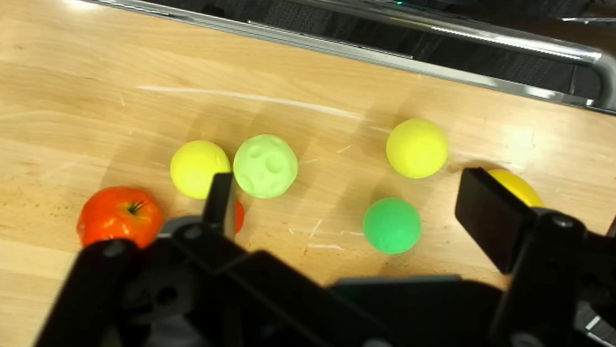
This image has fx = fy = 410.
Estimate how far from the lens pixel 75,332 is. No need to be exact.
7 centimetres
Could you estimate how far the dimpled yellow-green ball near 266,166 is from the camera? No need to be exact.
39 centimetres
How much distance separates the camera from the green ball near 392,225? No need to be exact.
42 centimetres
Compare pixel 306,241 with pixel 581,10: which one is closer to the camera?
pixel 306,241
